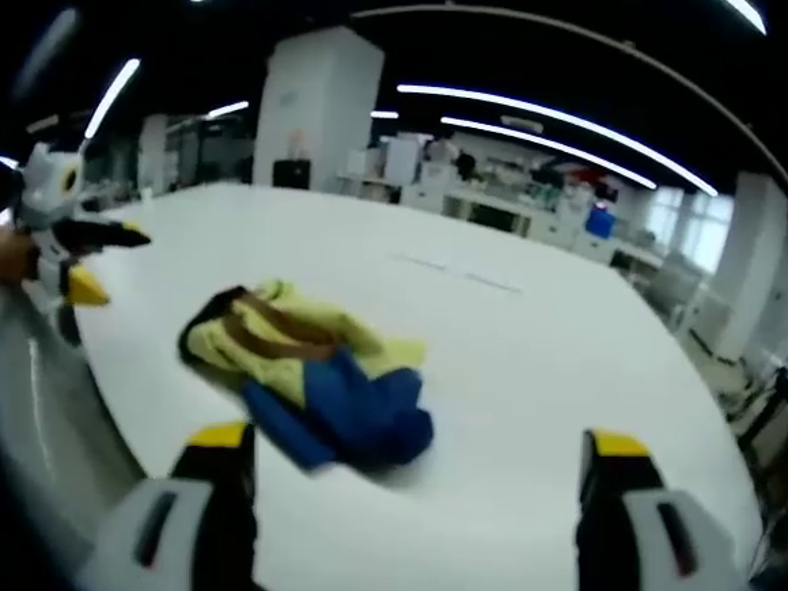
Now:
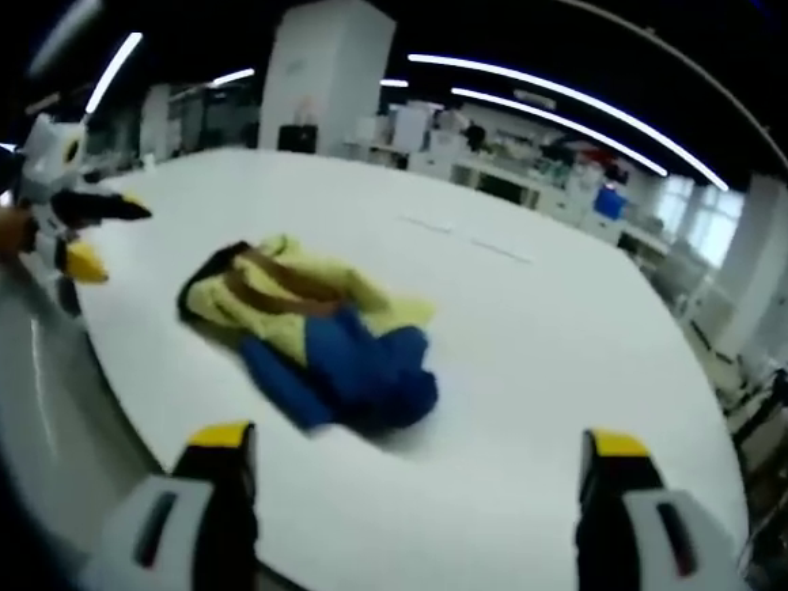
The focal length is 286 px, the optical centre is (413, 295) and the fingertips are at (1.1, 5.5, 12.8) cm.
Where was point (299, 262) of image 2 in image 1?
[294, 307]
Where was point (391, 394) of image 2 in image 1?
[388, 436]
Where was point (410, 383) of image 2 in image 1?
[406, 424]
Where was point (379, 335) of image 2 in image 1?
[374, 378]
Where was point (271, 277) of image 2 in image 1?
[268, 322]
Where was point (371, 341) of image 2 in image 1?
[366, 384]
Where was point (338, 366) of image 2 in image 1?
[336, 409]
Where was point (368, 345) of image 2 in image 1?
[364, 388]
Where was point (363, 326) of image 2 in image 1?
[358, 369]
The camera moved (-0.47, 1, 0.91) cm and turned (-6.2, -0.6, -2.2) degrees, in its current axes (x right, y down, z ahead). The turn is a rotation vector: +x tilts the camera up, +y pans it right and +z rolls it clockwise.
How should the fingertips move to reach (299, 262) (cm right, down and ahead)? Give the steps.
Match in image 1: (294, 307)
Lens distortion: too large to triangulate
Depth by eye ≈ 25.9 cm
Right of the camera ≈ -10.9 cm
Down from the camera ≈ -3.2 cm
Offset = (right, down, depth) - fingertips = (-10.9, -3.2, 25.9) - (1.1, 5.5, 12.8) = (-12.0, -8.7, 13.1) cm
If I closed now, would that point be between the fingertips? no
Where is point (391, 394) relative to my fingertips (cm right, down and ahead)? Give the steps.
Match in image 1: (388, 436)
Lens distortion: small
With the camera's turn undone = (388, 436) rotated by (6.2, 0.6, 2.2) degrees = (388, 398)
Shift in y = 398 - 394 = 4 px, too small to triangulate
Depth by eye ≈ 18.3 cm
Right of the camera ≈ -1.4 cm
Down from the camera ≈ 6.6 cm
Offset = (right, down, depth) - fingertips = (-1.4, 6.6, 18.3) - (1.1, 5.5, 12.8) = (-2.5, 1.1, 5.5) cm
If I closed now, would that point be between the fingertips? no
